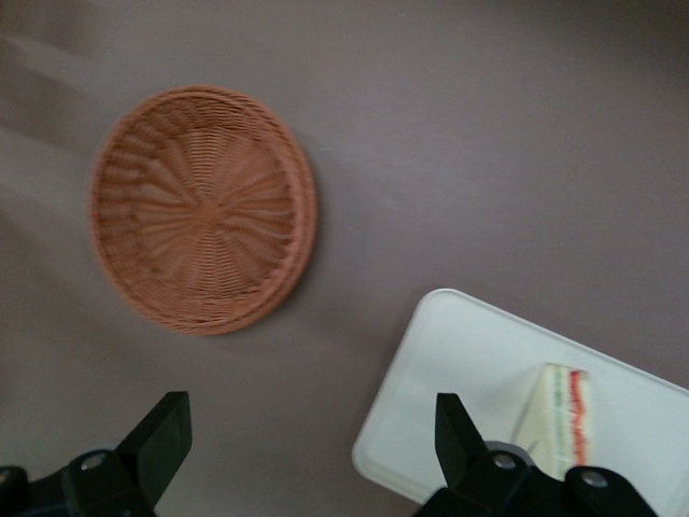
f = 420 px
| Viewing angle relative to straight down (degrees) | 10 |
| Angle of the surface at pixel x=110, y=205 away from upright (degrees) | 40 |
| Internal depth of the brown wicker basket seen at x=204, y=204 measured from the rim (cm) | 4.6 |
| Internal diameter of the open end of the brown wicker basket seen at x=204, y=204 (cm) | 26.8 |
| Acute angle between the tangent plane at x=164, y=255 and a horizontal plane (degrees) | 2 |
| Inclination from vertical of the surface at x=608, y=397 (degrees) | 89 |
